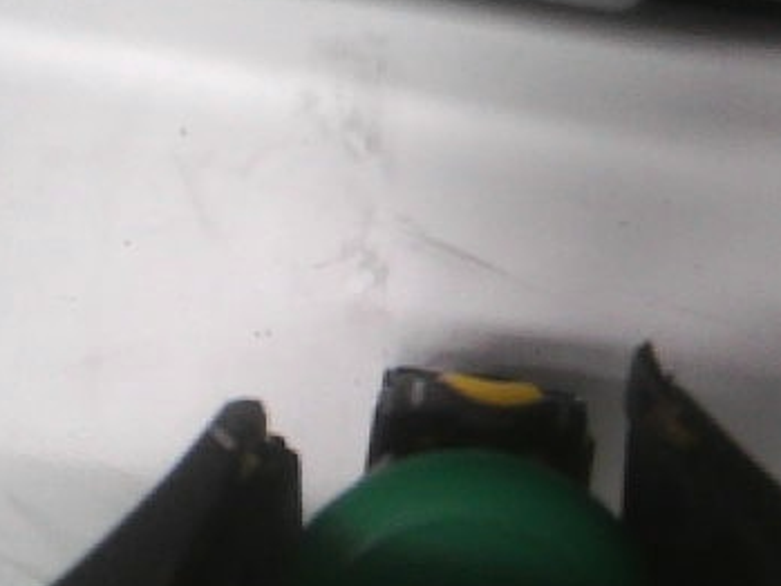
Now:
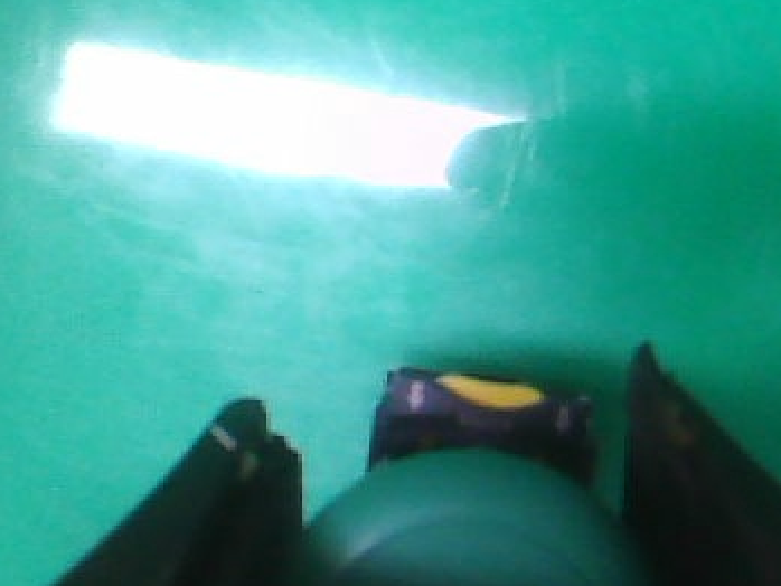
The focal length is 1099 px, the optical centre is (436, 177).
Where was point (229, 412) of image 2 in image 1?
on the gripper
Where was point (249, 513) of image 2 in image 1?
on the gripper
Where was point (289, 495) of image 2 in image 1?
on the gripper
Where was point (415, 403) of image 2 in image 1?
moved
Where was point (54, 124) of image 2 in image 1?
out of view
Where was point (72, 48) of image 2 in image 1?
out of view
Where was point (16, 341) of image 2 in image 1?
out of view
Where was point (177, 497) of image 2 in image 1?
on the gripper
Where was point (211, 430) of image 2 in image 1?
on the gripper
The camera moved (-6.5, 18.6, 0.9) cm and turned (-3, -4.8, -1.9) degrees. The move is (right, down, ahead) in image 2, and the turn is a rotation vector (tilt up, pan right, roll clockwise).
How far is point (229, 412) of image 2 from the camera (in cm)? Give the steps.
Same point in image 1: it moves with the camera, so can't triangulate
Depth by eye ≈ 10.9 cm
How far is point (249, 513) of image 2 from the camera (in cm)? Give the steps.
Same point in image 1: it moves with the camera, so can't triangulate
Depth by eye ≈ 9.3 cm
